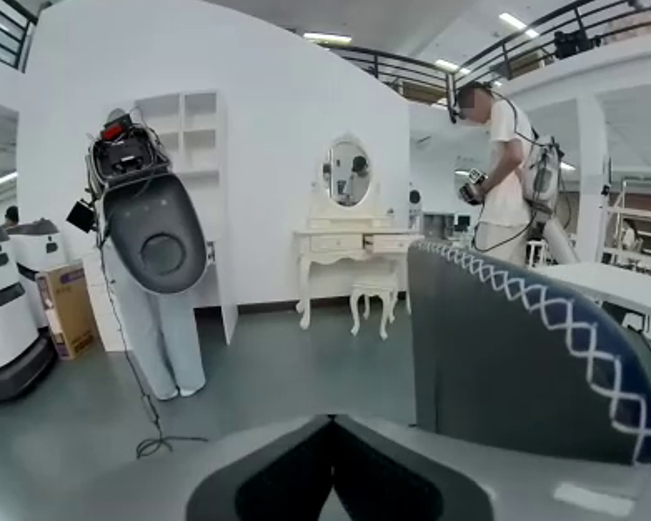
From where the picture was taken, the surface at (360, 367) is about 1.34 m away.
Looking through the camera, the surface at (387, 373) is about 1.26 m away.
The camera is separated from the surface at (282, 117) by 1.93 m.
From where the picture was taken, the surface at (330, 135) is about 2.04 m away.
Between the surface at (225, 307) and the surface at (288, 107), the one that lies farther from the camera is the surface at (288, 107).
Relative to the camera, the surface at (288, 147) sits at a depth of 1.99 m.
Measured point to point, the surface at (330, 135) and the surface at (282, 117) are 0.42 m apart.
